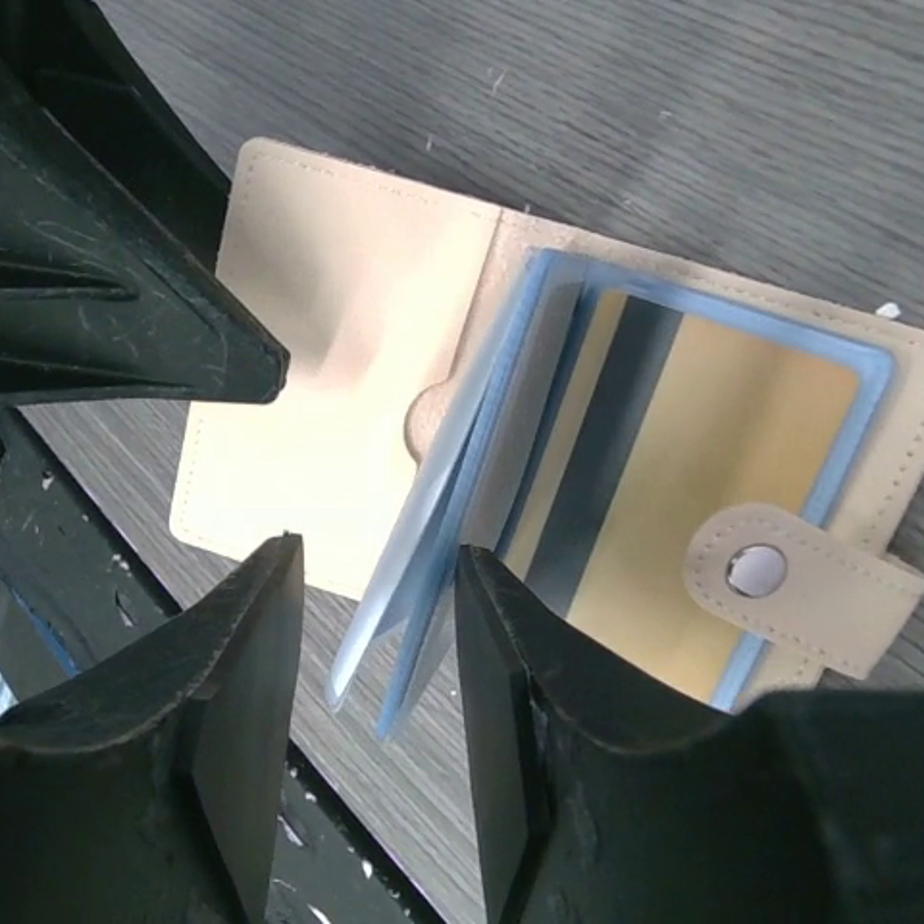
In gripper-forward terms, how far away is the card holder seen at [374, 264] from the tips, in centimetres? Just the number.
6.9
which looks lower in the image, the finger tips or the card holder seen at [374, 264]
the finger tips
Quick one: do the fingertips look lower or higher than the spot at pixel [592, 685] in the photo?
higher
